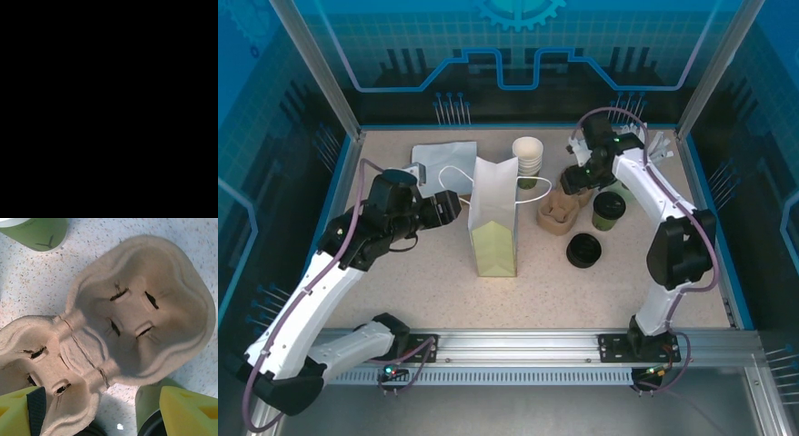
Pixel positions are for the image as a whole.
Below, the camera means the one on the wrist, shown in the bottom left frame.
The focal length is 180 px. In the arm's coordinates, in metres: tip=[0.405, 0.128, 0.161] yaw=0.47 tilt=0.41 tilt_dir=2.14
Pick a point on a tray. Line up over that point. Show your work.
Tray: at (134, 318)
Where the gripper would land: (103, 368)
Offset right in the picture ≈ 0.030 m
Offset up in the picture ≈ 0.040 m
Picture right, in the arm's axes = (cos(yaw), sin(yaw)) = (cos(0.47), sin(0.47)) = (0.892, 0.453)
Picture up, in the arm's axes = (-sin(yaw), cos(yaw)) = (-0.453, 0.892)
Move = offset right × picture right + offset up × picture up = 0.030 × (0.892, 0.453) + 0.040 × (-0.453, 0.892) = (0.009, 0.049) m
New position = tip + move = (0.405, 0.128) + (0.009, 0.049) = (0.414, 0.177) m
Distance to move = √(0.009² + 0.049²) = 0.050 m
Lined up before moving (within 0.02 m)? 0.050 ≥ 0.02, so no
